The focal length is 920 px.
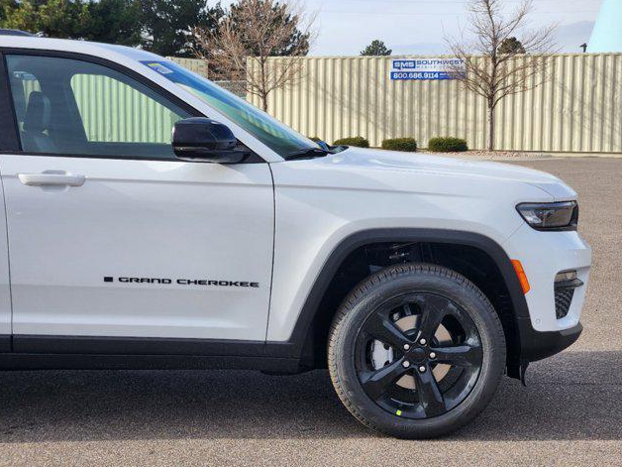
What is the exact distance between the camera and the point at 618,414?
456 centimetres

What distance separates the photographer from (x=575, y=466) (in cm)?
387

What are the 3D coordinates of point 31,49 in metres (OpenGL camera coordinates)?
(-1.28, 0.85, -4.21)

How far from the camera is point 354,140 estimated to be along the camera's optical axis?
33.7 meters

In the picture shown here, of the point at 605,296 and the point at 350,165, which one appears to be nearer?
the point at 350,165

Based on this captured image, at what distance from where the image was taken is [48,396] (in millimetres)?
4885

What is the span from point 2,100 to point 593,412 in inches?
127

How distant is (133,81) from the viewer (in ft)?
13.7

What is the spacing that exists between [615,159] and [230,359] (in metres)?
30.2

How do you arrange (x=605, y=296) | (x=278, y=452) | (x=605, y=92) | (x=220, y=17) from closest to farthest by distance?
(x=278, y=452), (x=605, y=296), (x=605, y=92), (x=220, y=17)

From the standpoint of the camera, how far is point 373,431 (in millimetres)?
4288

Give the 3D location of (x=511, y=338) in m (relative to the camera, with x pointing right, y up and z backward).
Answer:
(0.94, -0.49, -4.31)

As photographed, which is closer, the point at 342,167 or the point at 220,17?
the point at 342,167

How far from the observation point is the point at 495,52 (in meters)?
34.4

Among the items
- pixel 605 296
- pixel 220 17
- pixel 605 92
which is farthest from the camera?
pixel 220 17

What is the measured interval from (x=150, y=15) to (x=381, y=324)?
6574 centimetres

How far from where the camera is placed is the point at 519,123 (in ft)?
115

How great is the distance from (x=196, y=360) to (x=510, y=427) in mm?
1535

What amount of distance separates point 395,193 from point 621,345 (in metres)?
2.69

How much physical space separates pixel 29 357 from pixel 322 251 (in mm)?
1401

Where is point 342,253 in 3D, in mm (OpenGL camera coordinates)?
(137, -87, -4019)

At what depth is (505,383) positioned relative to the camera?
5208 mm
